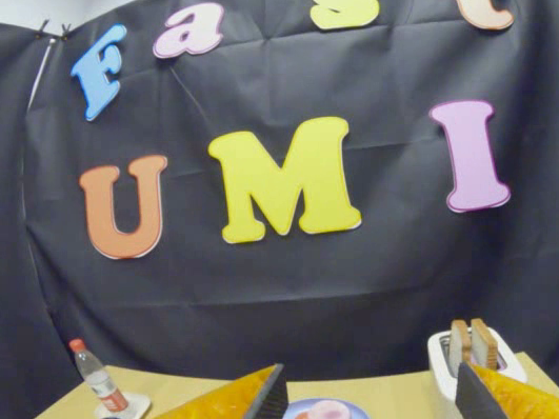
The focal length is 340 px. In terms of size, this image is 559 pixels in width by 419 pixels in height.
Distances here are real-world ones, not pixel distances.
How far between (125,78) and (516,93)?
1.134 meters

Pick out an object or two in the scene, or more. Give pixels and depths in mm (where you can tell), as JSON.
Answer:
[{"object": "small bottle", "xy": [97, 377]}, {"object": "white toaster", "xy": [450, 412]}, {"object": "white coaster", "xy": [131, 410], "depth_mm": 555}]

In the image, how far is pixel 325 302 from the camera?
2.461ft

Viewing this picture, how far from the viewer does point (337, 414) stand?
49.8 centimetres

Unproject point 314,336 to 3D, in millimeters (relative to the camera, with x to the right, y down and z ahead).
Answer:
(68, 343, 753)

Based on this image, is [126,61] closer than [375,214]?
No

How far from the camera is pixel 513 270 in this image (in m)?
0.660

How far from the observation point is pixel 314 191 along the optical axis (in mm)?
783

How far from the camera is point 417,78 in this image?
0.736 meters

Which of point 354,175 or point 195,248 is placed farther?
point 195,248

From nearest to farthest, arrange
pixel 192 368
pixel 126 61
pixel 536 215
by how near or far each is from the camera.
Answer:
pixel 536 215 < pixel 192 368 < pixel 126 61

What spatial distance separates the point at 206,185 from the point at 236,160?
0.102 meters

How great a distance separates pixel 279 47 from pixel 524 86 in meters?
0.658

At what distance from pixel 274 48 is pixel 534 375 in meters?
1.075

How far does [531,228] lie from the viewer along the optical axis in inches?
25.42

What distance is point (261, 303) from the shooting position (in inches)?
30.90

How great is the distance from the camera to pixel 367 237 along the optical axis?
2.438 ft

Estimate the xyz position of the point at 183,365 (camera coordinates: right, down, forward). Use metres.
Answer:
(-0.301, 0.478, 0.827)
